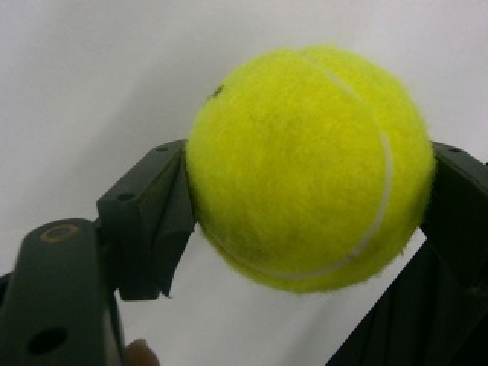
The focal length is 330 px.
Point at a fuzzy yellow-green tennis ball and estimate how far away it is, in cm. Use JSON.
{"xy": [310, 153], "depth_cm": 6.0}
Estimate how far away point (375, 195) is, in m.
0.06
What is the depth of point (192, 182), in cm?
7.4
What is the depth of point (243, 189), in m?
0.06
